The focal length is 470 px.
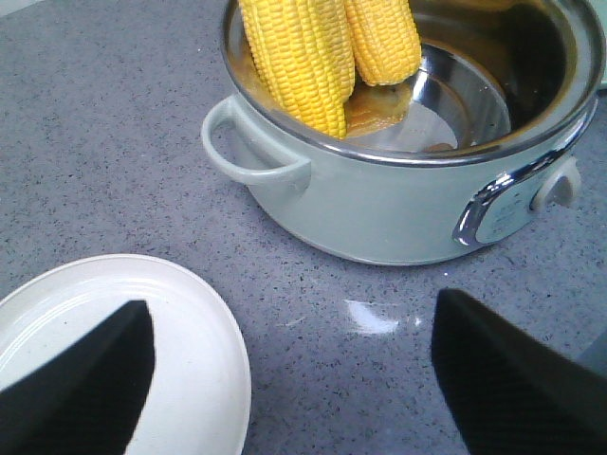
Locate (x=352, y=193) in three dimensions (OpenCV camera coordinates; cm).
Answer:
(3.3, -0.7, 26.9)

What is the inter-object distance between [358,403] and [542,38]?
0.890ft

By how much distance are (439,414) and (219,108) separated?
0.234m

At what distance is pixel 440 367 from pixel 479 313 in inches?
0.64

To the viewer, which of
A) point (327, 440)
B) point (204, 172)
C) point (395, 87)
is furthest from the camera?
point (204, 172)

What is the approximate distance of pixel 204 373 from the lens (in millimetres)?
307

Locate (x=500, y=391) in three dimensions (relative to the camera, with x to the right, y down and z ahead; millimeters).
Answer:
(36, 32, 83)

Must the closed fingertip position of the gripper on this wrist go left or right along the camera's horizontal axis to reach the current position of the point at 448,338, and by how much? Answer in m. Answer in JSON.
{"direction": "right", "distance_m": 0.033}

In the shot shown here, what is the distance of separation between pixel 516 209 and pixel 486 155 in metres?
0.058

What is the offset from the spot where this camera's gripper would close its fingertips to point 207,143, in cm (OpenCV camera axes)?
(-4.9, -6.5, 14.3)

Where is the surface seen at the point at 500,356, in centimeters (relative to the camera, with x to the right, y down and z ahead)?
(3.8, 2.8, 8.7)

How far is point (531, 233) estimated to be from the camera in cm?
36.7

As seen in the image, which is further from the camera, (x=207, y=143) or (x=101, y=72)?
(x=101, y=72)

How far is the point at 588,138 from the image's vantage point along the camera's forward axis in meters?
0.415

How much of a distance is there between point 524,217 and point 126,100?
1.207ft

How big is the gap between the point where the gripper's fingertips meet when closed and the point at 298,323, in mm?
219

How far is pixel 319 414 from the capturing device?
30.0 cm

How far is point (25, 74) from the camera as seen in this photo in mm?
489

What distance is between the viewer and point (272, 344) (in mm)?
325

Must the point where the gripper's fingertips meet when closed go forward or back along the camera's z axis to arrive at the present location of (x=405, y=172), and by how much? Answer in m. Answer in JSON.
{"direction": "forward", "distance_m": 0.126}

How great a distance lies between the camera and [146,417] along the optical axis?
0.340ft

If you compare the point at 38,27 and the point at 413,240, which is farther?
the point at 38,27

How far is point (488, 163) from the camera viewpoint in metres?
0.245

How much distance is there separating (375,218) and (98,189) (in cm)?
24.9

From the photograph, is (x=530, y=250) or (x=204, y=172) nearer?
(x=530, y=250)

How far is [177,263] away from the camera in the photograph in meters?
0.361

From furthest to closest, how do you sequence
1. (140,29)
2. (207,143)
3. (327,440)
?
(140,29)
(327,440)
(207,143)
